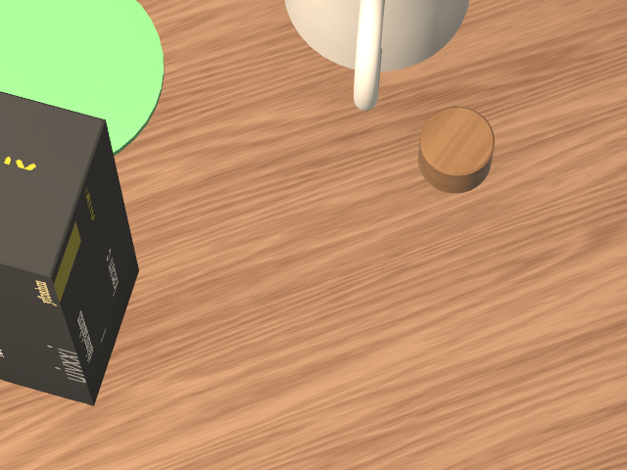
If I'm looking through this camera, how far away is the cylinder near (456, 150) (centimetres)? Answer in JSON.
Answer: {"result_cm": 99.8}
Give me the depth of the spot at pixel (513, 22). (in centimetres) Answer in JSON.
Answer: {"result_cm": 104.2}
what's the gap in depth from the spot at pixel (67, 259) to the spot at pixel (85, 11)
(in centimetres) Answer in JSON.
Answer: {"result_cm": 19.5}
